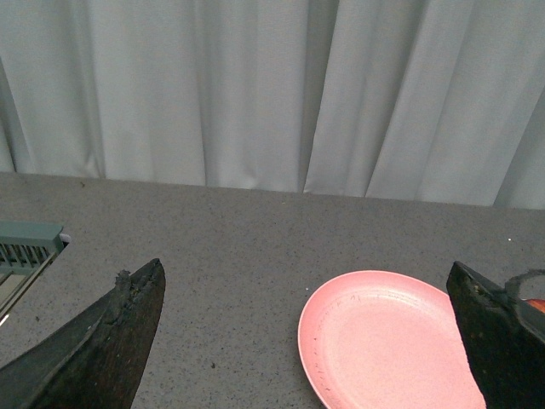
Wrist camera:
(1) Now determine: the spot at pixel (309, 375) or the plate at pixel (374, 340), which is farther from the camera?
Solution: It would be the plate at pixel (374, 340).
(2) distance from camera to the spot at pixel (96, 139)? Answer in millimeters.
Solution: That's 669 millimeters.
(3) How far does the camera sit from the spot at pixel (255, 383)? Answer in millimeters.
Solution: Somewhere near 356 millimeters.
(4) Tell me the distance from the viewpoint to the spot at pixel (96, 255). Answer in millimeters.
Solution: Close to 511 millimeters.
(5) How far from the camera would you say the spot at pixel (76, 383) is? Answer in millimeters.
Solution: Maybe 62 millimeters.
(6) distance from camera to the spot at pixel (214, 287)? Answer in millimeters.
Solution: Estimated at 466 millimeters.
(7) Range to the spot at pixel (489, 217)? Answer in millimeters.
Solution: About 664 millimeters from the camera.
